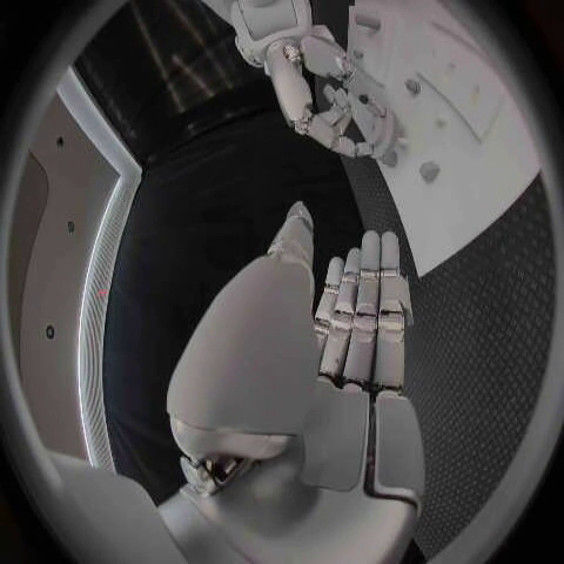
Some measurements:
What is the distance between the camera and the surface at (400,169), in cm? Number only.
16.8
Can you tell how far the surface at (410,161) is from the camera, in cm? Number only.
14.7
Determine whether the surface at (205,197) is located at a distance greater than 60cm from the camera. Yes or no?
Yes
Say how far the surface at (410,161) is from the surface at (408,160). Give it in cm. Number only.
0.4
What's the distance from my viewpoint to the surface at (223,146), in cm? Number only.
106.5
